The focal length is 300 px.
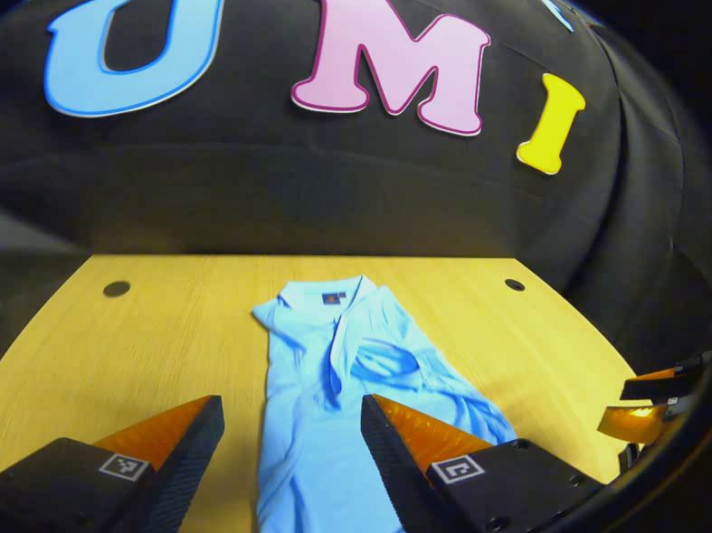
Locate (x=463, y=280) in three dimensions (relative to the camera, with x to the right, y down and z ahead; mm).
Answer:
(227, 32, 585)

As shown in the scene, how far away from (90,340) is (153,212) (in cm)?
26.6

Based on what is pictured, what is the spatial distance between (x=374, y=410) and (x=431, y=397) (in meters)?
0.219

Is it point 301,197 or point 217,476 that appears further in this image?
point 301,197

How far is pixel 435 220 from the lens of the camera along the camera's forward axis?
1.898ft

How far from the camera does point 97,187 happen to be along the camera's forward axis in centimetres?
32.1

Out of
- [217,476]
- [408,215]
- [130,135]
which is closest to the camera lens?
[217,476]

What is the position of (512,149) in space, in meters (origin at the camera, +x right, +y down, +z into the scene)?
(0.346, -0.277, 0.509)

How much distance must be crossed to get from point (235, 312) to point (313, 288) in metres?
0.134

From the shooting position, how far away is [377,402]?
13.0 centimetres

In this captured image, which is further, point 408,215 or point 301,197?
point 408,215

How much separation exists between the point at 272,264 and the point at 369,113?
13.65 inches

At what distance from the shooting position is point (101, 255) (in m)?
0.447

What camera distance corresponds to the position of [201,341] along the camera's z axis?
0.324 metres

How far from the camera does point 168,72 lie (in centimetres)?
24.5

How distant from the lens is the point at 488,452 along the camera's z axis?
7.1 centimetres

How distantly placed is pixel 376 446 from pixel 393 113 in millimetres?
465

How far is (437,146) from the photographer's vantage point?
1.509 feet

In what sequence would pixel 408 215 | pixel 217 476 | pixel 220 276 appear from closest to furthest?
pixel 217 476 → pixel 220 276 → pixel 408 215

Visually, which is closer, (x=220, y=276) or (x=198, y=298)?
(x=198, y=298)

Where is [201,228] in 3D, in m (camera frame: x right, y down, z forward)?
(-0.270, -0.080, 0.462)

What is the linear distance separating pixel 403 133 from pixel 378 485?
20.70 inches

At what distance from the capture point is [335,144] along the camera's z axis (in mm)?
408
